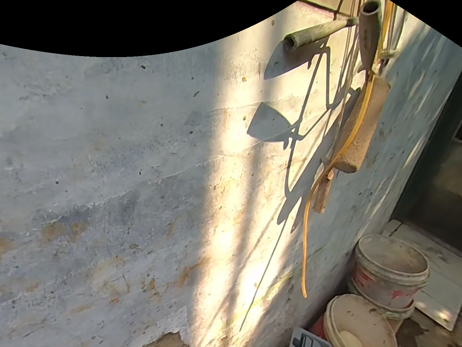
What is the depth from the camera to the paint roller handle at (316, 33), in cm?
40.2
